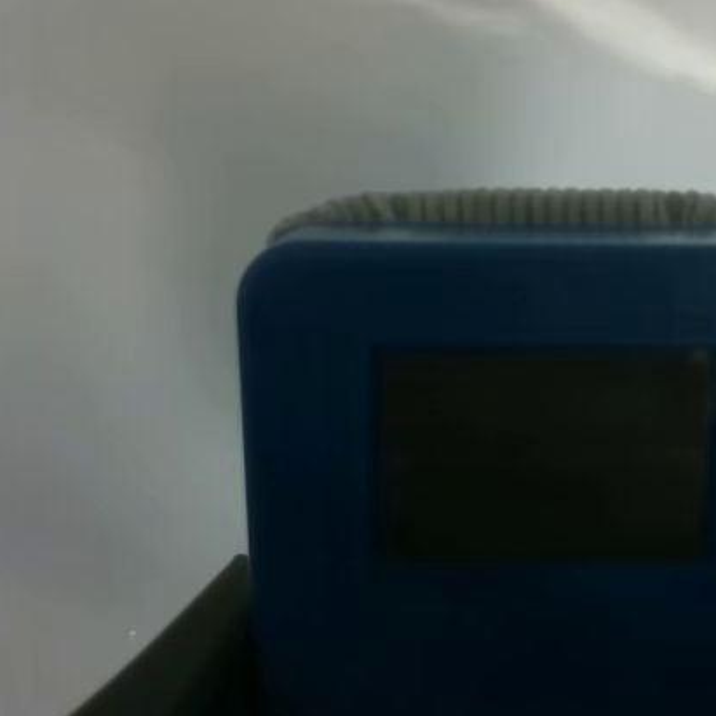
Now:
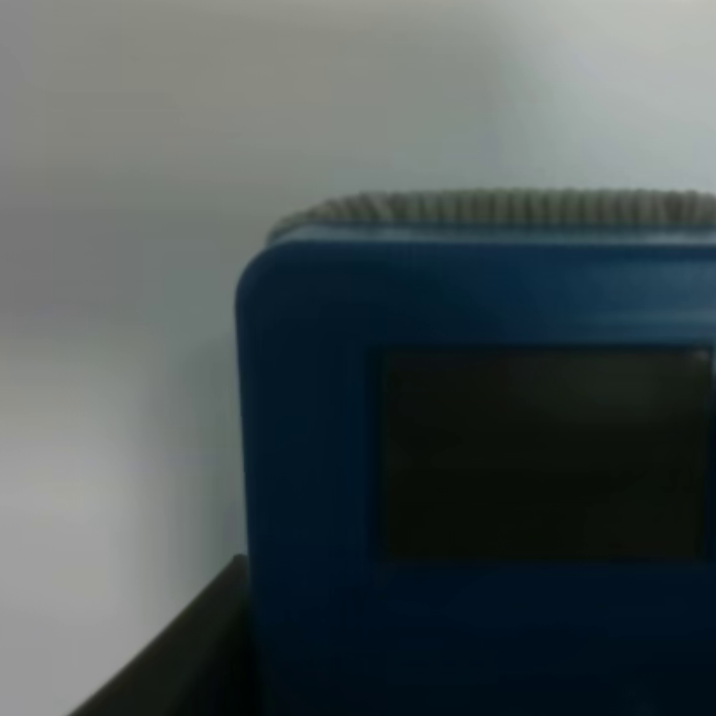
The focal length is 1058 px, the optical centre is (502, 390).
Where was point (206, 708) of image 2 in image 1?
on the gripper
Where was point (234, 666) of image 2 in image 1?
on the gripper
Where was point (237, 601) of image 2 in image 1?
on the gripper
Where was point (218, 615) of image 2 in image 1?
on the gripper
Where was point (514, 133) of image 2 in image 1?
out of view
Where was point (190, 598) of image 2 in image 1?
on the gripper
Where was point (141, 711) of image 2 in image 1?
on the gripper
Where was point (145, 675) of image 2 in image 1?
on the gripper
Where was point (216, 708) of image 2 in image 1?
on the gripper
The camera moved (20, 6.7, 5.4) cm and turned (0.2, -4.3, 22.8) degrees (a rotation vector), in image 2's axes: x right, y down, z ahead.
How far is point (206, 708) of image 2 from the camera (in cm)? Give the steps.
In image 1: it moves with the camera, so can't triangulate
Depth ≈ 9.9 cm
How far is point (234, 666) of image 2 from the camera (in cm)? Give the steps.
In image 1: it moves with the camera, so can't triangulate
Depth ≈ 10.6 cm
